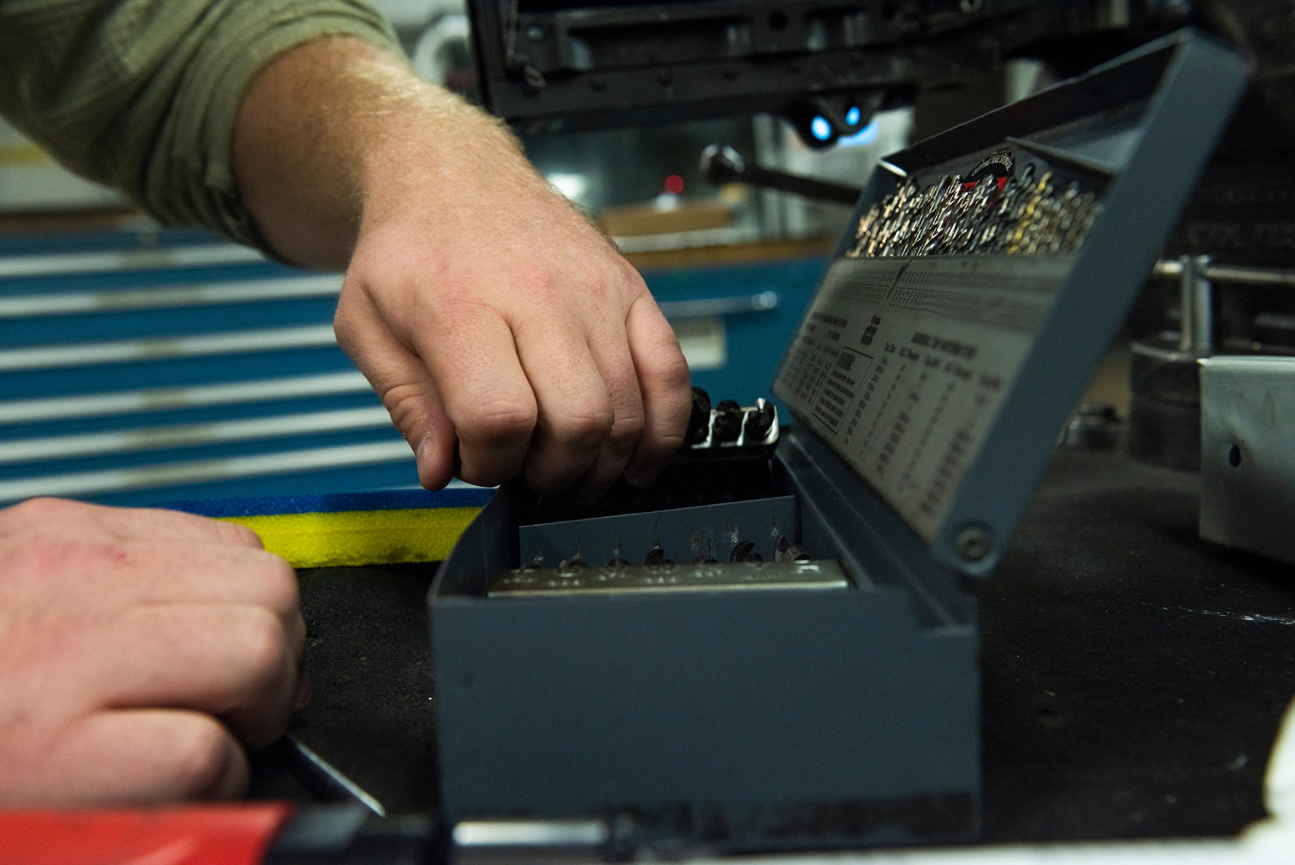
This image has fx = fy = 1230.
Give me the depth of the tool case lid. Give it in cm.
Answer: The tool case lid sits about 39.2 centimeters away.
If you measured the metal bit holder strip at (x=668, y=579) with a tape, what would you get along its longest side, in cm?
Answer: Maybe 12.2 centimeters.
Tell me the distance from the viewpoint to the metal bit holder strip at (x=668, y=579). Give it in cm.
Answer: It's 41.7 centimeters away.
Length of the straight line joining the drill bit set at (x=980, y=218) and the tool case lid at (x=998, y=289), in cm?
Answer: Best guess: 7.4 centimeters.
